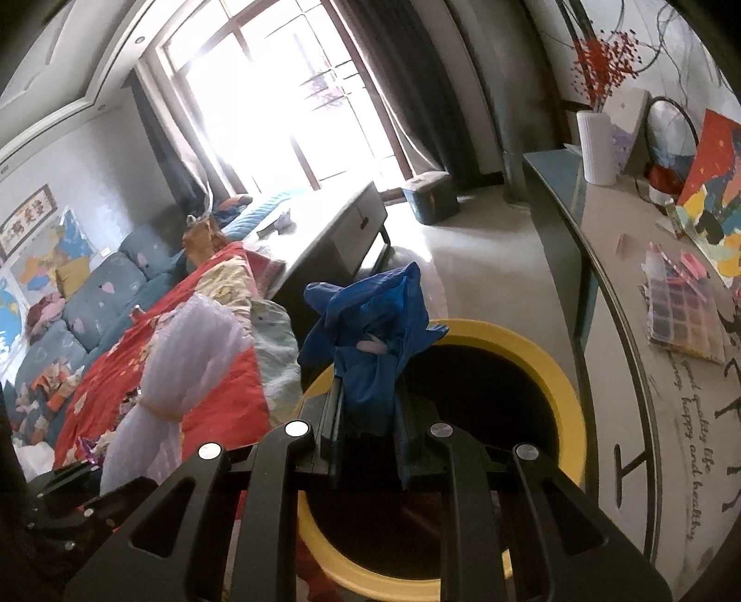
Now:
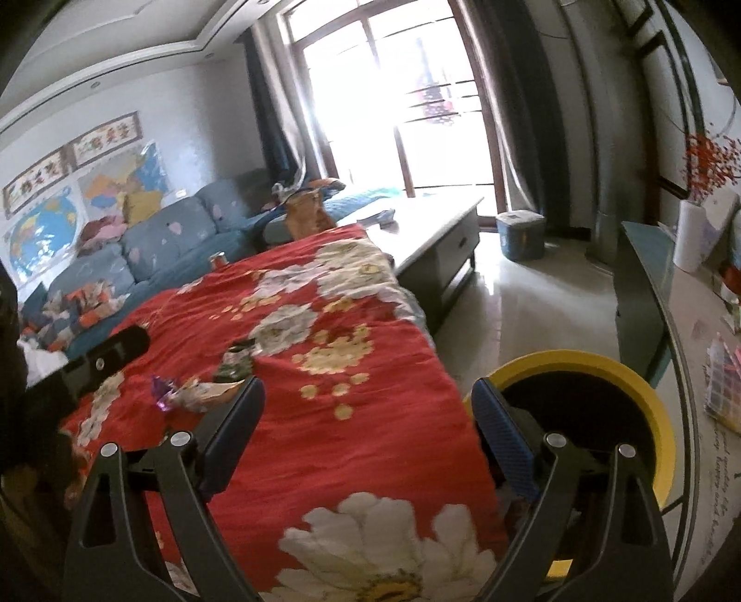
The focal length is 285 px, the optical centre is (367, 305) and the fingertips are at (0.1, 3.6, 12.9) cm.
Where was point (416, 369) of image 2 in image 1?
[228, 387]
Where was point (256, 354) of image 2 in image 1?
[139, 400]
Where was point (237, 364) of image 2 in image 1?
[128, 411]
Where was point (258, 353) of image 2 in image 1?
[140, 398]
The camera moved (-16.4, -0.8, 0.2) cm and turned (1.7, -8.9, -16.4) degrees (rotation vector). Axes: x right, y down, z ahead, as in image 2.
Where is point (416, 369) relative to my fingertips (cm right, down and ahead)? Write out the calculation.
Same point in image 1: (228, 387)
Lens distortion: too large to triangulate
Estimated depth ≈ 26.7 cm
Right of the camera ≈ 4.7 cm
Down from the camera ≈ 6.2 cm
Offset = (right, down, depth) - fingertips = (4.7, 6.2, 26.7) - (0.1, 3.6, 12.9) = (4.6, 2.6, 13.8) cm
Is that point where the fingertips would close? no
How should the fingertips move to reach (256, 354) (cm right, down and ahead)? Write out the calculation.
Same point in image 1: (139, 400)
Lens distortion: too large to triangulate
Estimated depth ≈ 33.5 cm
Right of the camera ≈ -14.0 cm
Down from the camera ≈ 6.3 cm
Offset = (right, down, depth) - fingertips = (-14.0, 6.3, 33.5) - (0.1, 3.6, 12.9) = (-14.1, 2.7, 20.6) cm
Is that point where the fingertips would close? no
